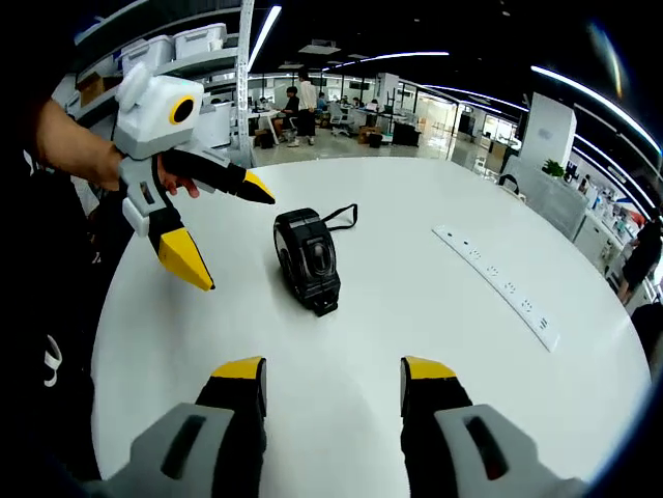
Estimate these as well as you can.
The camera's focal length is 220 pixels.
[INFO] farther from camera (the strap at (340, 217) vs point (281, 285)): The strap at (340, 217).
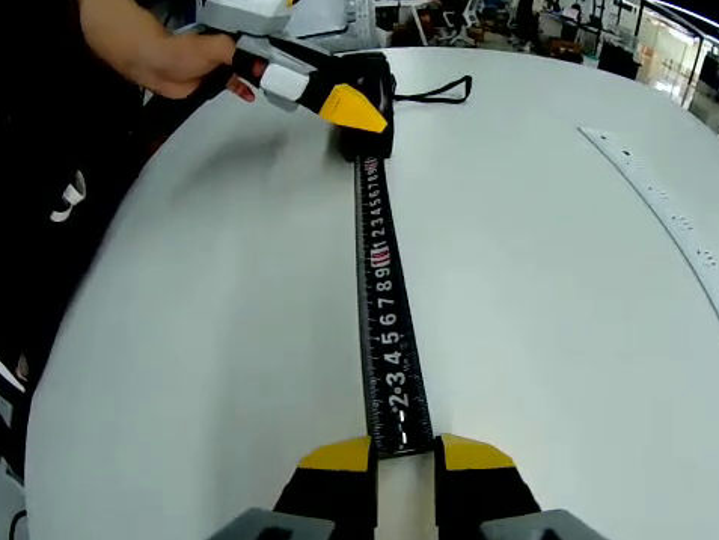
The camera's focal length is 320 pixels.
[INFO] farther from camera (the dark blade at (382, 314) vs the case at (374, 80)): The case.
